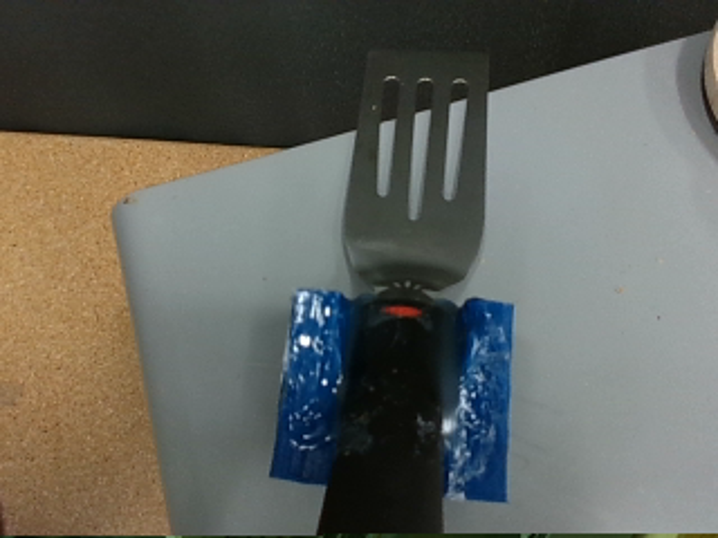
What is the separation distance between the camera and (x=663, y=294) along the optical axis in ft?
0.66

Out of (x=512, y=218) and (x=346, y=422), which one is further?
(x=512, y=218)

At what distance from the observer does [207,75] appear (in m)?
0.46

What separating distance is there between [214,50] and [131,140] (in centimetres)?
12.6

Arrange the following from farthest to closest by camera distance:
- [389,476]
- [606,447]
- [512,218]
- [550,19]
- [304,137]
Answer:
[304,137] > [550,19] > [512,218] > [606,447] > [389,476]

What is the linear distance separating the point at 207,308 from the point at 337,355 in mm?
68

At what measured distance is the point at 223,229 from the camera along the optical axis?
8.36 inches

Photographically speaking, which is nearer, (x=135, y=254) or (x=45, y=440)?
(x=135, y=254)

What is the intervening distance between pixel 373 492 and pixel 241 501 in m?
0.07

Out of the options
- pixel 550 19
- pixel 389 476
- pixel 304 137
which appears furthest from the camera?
pixel 304 137

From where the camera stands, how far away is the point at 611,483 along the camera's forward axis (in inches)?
7.06

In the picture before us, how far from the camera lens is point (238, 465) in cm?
18.4

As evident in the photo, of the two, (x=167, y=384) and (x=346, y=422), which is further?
(x=167, y=384)

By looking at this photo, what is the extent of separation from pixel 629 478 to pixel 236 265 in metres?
0.12

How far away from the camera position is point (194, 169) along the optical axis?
0.52 m

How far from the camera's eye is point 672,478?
17.9 cm

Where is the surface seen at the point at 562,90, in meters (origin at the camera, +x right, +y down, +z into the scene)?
(0.064, -0.059, 0.232)

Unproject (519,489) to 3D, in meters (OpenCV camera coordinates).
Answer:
(0.039, 0.058, 0.179)

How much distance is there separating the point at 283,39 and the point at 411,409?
13.48 inches

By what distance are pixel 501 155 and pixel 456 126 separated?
1.8cm

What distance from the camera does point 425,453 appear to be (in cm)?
13.3

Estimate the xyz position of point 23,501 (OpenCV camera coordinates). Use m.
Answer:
(-0.210, 0.141, 0.417)

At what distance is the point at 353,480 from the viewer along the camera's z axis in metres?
0.13
